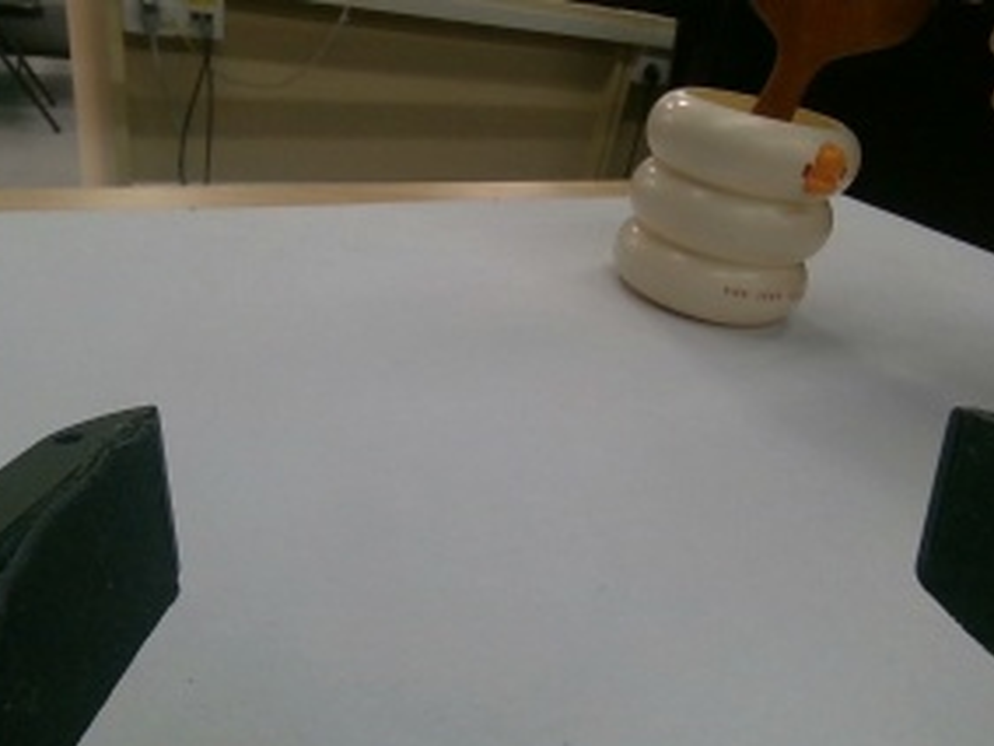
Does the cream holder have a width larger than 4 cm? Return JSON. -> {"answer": true}
